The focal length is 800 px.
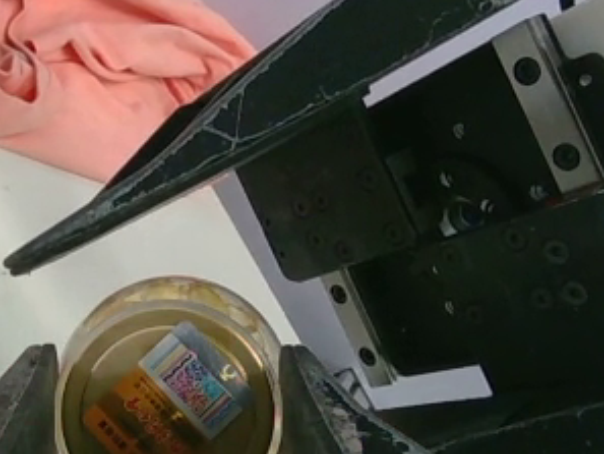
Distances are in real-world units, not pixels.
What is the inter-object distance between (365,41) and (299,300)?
62.3 centimetres

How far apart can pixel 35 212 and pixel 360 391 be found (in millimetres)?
419

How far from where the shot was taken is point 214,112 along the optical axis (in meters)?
0.17

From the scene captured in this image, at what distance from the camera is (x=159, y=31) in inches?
24.30

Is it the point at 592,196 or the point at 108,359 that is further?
the point at 592,196

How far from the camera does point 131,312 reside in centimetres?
13.4

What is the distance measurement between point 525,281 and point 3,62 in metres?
0.38

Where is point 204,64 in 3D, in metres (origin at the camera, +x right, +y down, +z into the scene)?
(-0.083, -0.135, 0.663)

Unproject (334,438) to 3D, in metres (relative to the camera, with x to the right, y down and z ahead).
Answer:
(0.004, 0.026, 0.098)

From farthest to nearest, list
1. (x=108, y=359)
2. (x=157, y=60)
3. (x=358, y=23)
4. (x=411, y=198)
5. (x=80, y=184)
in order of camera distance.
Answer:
(x=157, y=60) → (x=80, y=184) → (x=411, y=198) → (x=358, y=23) → (x=108, y=359)

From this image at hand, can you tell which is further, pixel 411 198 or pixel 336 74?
pixel 411 198

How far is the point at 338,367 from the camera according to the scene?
0.79 m

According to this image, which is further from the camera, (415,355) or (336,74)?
(415,355)

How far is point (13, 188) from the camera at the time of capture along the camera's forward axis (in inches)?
17.97

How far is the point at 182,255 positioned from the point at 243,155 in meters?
0.43

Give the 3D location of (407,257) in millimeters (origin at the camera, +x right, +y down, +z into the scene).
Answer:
(26, 8, 208)

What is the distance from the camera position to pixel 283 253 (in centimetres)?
22.9

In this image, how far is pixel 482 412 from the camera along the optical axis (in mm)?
181

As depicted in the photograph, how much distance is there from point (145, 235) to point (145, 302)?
44.0cm

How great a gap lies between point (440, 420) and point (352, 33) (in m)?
0.09

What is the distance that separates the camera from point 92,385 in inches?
5.15

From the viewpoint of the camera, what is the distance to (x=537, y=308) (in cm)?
18.5

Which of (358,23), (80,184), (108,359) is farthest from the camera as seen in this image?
(80,184)
